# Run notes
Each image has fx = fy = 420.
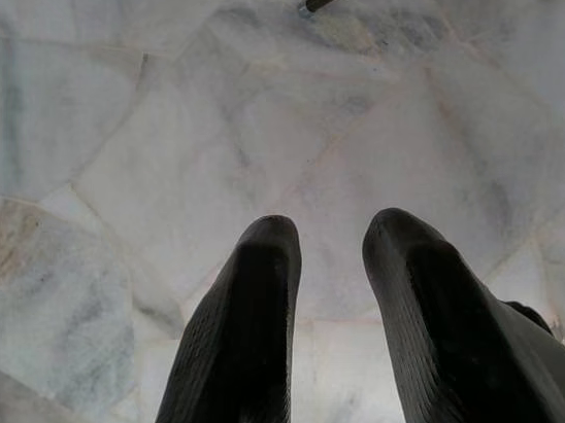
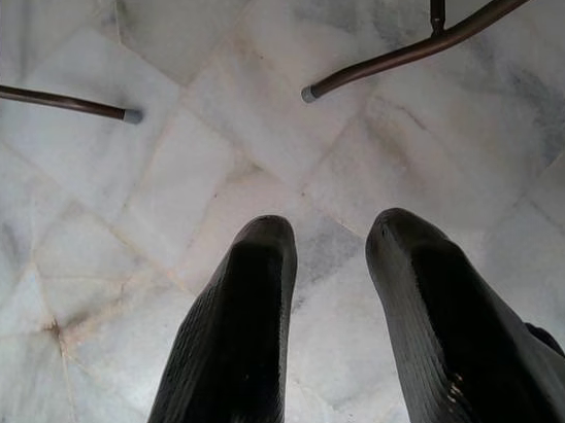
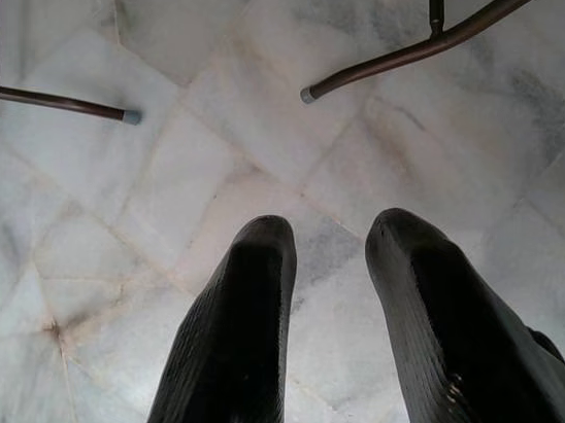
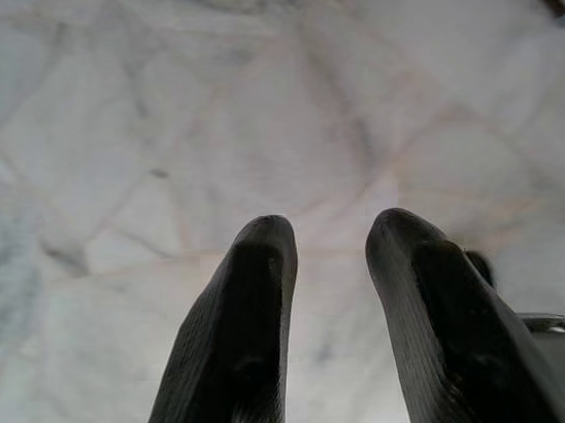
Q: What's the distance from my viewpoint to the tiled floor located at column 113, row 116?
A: 32.2 inches
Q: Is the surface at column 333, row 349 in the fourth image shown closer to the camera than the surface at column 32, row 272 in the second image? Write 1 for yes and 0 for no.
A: 1
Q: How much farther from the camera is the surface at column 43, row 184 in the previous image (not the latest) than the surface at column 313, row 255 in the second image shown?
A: 5.9 inches
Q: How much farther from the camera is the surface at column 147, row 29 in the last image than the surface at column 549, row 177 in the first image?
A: 8.9 inches
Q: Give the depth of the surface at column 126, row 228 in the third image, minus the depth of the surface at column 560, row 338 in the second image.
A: 7.2 inches
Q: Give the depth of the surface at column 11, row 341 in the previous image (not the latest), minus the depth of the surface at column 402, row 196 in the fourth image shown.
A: 6.6 inches
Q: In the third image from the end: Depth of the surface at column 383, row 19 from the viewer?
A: 25.6 inches
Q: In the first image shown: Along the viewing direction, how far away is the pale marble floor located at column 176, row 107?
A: 29.3 inches
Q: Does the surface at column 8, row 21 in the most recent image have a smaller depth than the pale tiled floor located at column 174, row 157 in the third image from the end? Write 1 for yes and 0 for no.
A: 0
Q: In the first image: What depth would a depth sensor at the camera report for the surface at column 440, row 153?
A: 24.6 inches
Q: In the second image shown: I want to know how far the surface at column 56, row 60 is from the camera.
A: 32.7 inches
